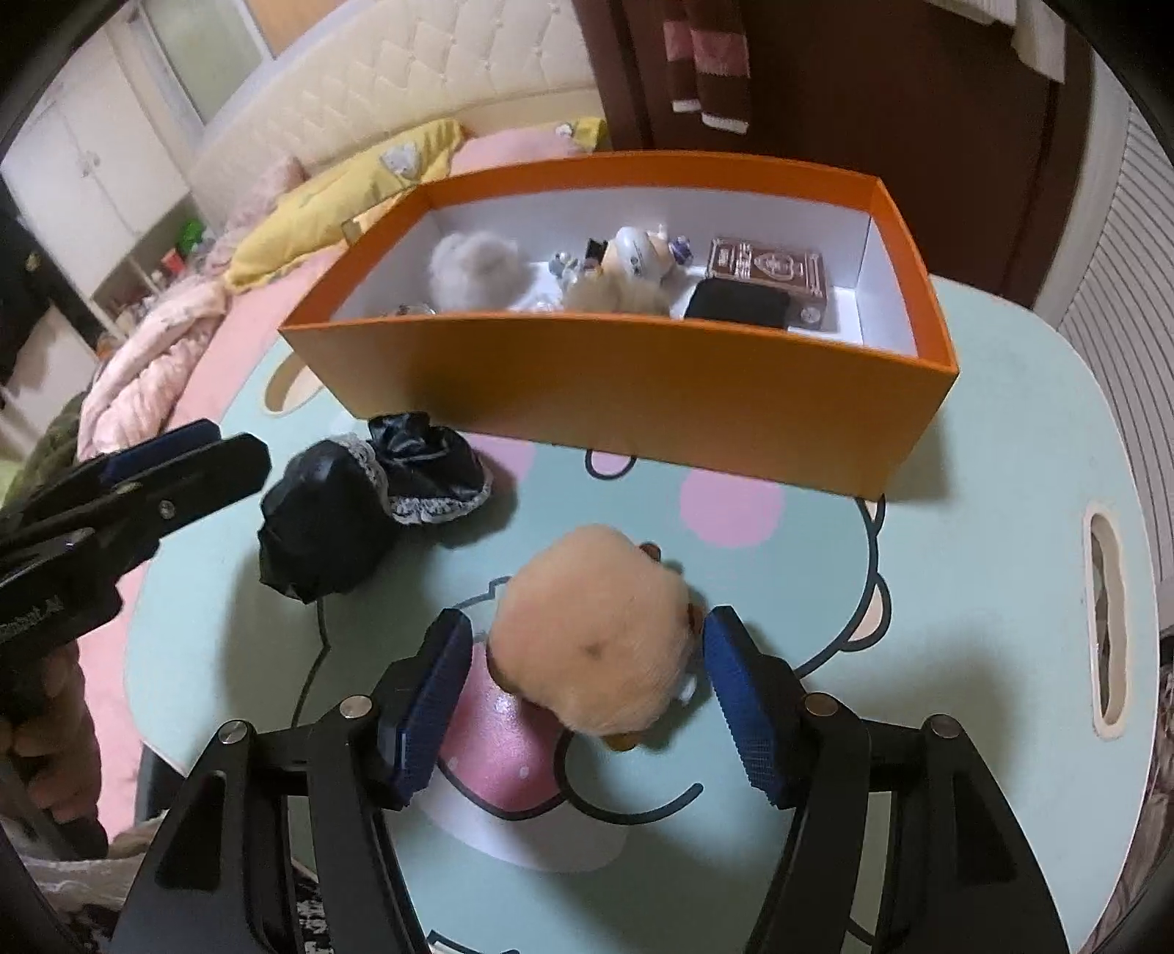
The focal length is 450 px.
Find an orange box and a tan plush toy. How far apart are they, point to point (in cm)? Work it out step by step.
Orange box: pixel (829, 409), depth ≈ 11.3 cm
Tan plush toy: pixel (593, 634), depth ≈ 11.4 cm
Difference in the image plane ≈ 9.0 cm
Depth difference = 11.4 - 11.3 = 0.1 cm
Distance = √(difference in the image plane² + depth difference²) = √(9.0² + 0.1²) = 9.0 cm
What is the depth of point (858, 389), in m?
0.102
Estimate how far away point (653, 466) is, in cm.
16.6
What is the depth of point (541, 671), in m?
0.114
